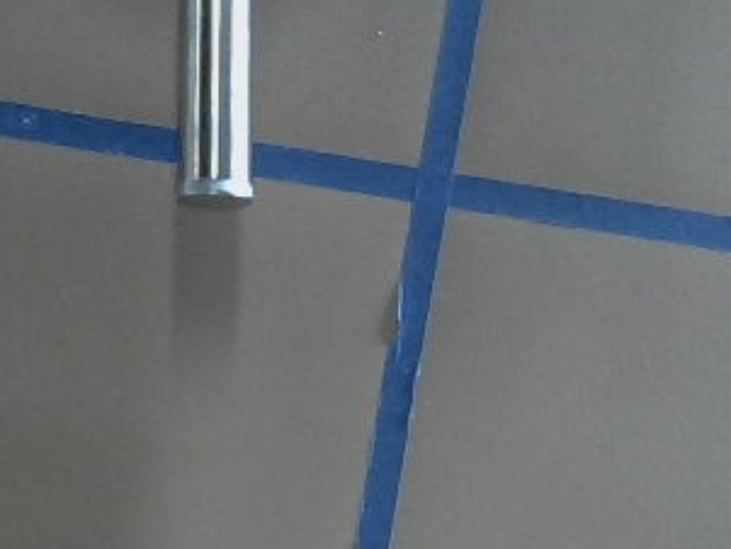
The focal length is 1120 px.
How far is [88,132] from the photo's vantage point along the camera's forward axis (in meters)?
0.321

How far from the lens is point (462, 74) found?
33.1 centimetres

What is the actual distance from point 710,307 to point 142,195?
16.8 centimetres

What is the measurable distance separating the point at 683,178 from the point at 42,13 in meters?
0.190

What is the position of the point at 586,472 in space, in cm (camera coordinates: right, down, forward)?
(6.4, 5.8, 33.1)

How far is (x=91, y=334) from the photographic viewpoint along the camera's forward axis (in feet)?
1.050

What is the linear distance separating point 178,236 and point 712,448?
167mm

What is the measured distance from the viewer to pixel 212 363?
0.323 m

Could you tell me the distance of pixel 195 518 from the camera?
321 millimetres

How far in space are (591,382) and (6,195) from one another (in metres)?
0.178

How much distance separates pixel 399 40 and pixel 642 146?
7.6 cm

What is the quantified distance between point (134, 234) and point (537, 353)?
0.400 ft

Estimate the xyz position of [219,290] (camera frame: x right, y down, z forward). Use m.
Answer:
(-0.042, 0.005, 0.324)

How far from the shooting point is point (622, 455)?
1.090 ft

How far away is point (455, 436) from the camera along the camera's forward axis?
0.328 meters

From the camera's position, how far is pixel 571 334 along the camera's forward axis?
332mm

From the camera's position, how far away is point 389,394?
327mm

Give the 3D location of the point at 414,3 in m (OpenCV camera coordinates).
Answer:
(0.013, -0.077, 0.330)
